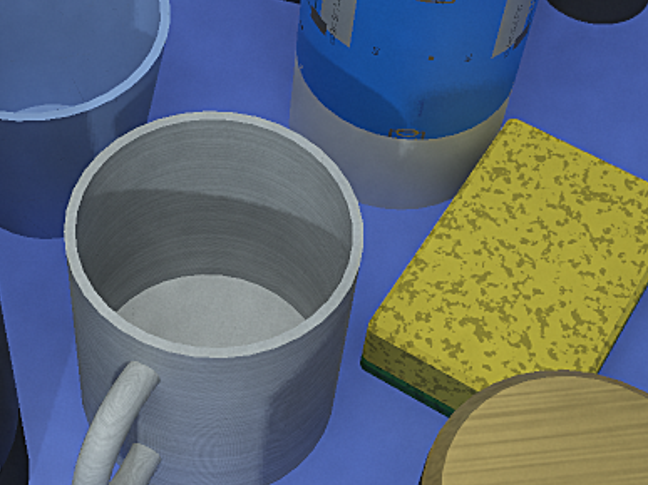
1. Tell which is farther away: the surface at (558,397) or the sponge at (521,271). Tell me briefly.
Farther: the sponge at (521,271)
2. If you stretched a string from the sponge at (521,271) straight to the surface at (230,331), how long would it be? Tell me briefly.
It's about 96 mm.
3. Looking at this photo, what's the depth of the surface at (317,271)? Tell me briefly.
Approximately 454 mm.
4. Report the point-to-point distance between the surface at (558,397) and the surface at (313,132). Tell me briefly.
approx 179 mm
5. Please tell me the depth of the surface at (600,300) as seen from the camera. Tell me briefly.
Close to 469 mm.
